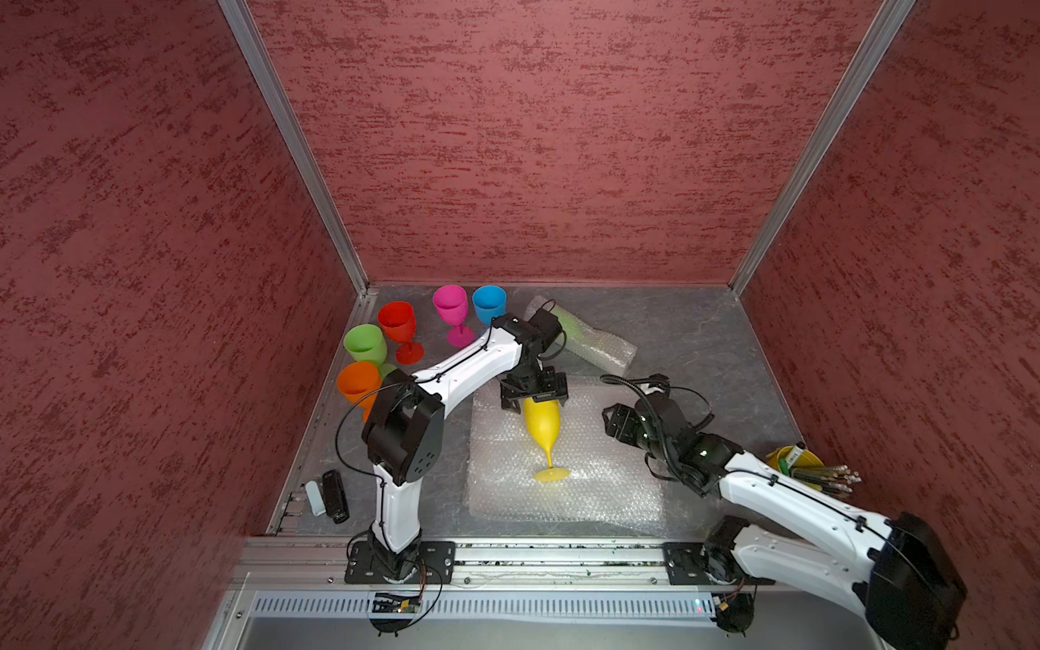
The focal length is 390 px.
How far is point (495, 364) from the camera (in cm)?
59.8
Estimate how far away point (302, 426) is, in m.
0.981
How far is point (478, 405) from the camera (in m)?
0.928
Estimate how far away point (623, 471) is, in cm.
83.8
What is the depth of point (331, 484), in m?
0.826
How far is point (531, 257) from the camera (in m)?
1.169
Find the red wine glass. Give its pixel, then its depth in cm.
(397, 322), 91.5 cm
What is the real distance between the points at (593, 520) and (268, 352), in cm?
76.4
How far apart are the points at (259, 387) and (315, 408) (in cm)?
23.6
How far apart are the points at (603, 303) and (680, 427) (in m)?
0.610
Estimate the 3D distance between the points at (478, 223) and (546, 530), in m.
0.769
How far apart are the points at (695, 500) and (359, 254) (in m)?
1.100
